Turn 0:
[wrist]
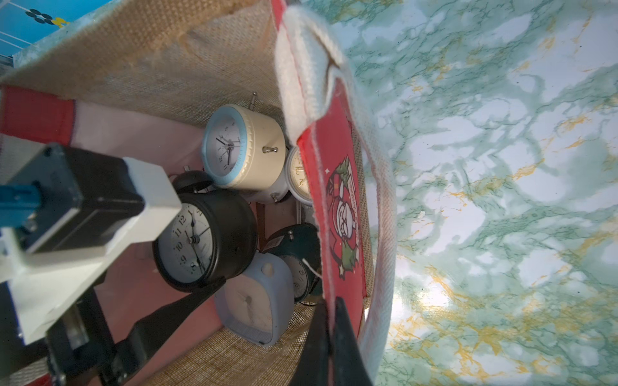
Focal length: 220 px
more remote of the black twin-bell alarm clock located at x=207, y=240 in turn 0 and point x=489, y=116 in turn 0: point x=489, y=116 in turn 0
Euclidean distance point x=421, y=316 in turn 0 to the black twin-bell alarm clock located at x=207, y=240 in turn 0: 28 cm
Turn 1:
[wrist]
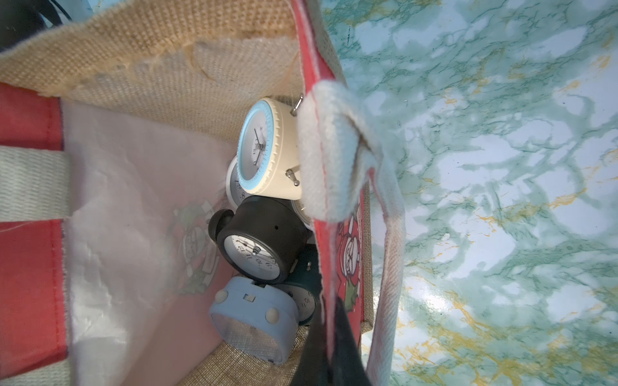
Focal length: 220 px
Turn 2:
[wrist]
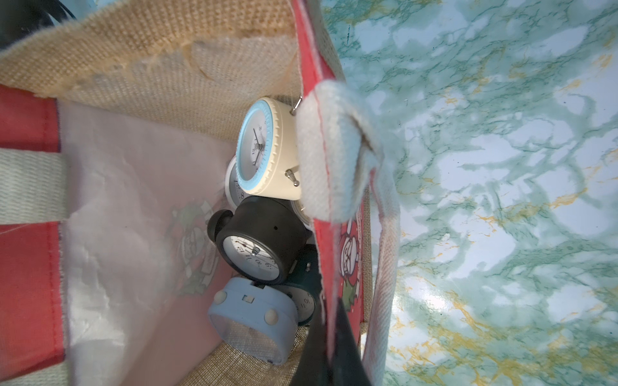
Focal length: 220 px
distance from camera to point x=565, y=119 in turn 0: 25 cm
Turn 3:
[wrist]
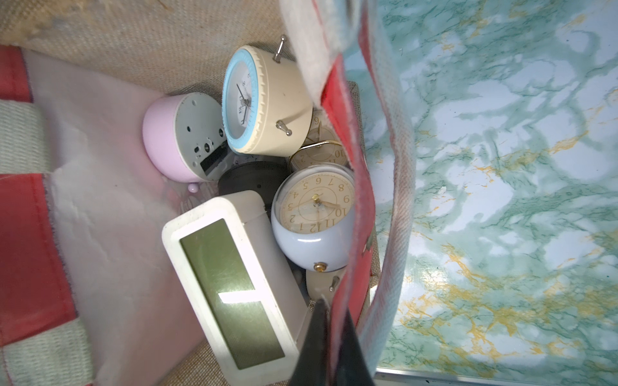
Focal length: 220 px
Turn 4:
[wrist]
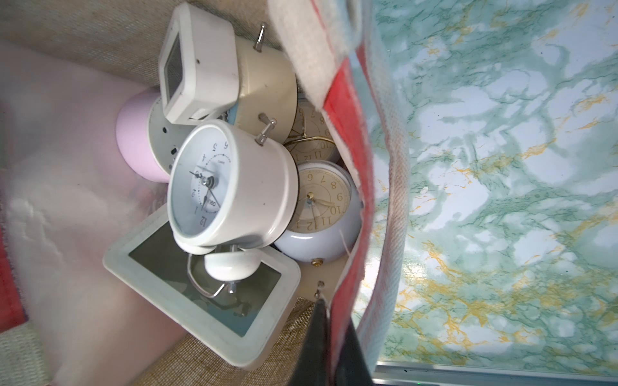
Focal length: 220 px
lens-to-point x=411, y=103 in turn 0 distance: 29 cm
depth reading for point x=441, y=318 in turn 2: 28 cm
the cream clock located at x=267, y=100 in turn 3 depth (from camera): 16 cm
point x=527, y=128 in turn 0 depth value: 26 cm
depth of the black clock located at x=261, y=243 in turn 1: 21 cm
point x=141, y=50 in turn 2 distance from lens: 10 cm
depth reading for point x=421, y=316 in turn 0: 29 cm
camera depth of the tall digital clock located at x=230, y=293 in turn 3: 16 cm
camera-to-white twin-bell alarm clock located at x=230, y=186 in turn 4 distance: 12 cm
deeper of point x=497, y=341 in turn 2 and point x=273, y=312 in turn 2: point x=497, y=341 in turn 2
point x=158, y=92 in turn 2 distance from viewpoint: 13 cm
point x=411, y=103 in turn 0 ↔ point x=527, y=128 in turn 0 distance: 14 cm
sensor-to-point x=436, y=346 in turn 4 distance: 29 cm
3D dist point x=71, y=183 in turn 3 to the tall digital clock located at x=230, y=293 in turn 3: 13 cm
